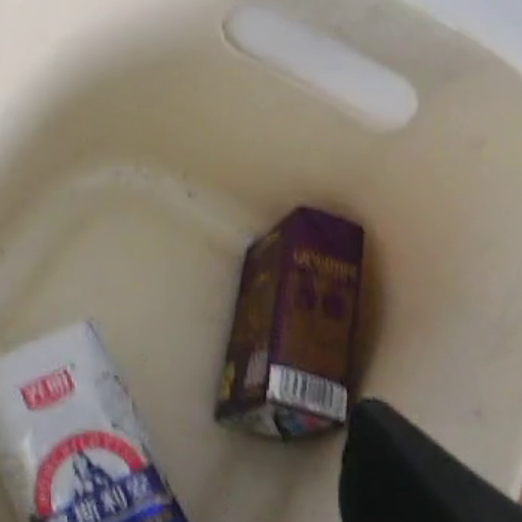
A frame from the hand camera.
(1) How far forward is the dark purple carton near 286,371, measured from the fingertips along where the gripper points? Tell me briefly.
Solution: It's 13.3 centimeters.
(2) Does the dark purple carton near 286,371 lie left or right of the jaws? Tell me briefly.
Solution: That's right.
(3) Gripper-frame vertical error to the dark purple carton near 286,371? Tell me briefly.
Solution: It's 6.3 centimeters down.
